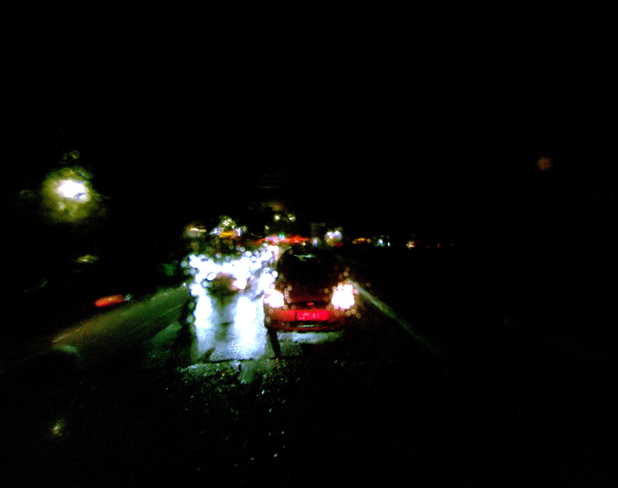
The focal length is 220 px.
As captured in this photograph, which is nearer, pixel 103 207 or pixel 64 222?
pixel 64 222

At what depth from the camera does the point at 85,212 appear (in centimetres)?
1169

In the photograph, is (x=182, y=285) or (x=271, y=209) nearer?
(x=182, y=285)

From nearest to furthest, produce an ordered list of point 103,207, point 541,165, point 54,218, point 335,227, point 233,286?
point 541,165, point 233,286, point 54,218, point 103,207, point 335,227

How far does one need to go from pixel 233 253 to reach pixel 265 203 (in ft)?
33.5

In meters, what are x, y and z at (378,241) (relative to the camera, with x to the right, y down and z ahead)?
(19.87, -1.30, 63.33)

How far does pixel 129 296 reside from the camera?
9.69ft

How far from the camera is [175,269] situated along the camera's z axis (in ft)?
14.1

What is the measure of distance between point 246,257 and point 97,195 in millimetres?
9891

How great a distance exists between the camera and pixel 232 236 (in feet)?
62.3

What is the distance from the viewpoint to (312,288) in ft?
13.3

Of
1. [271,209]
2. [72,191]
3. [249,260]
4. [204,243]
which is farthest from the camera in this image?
[204,243]

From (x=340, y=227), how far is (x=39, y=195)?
186ft

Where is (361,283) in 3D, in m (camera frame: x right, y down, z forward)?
(1.88, 1.38, 7.99)

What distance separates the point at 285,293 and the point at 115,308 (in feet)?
7.39

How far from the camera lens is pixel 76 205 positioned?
36.8 feet

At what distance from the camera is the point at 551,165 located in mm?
2699

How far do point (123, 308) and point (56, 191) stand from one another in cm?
1270

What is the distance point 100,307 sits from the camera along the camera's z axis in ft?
8.85

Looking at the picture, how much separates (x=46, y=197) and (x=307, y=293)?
1380 cm

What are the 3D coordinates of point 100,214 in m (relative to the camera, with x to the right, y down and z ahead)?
(-12.11, -1.84, 12.53)

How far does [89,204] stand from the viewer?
38.9ft

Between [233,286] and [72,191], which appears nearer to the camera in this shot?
[233,286]
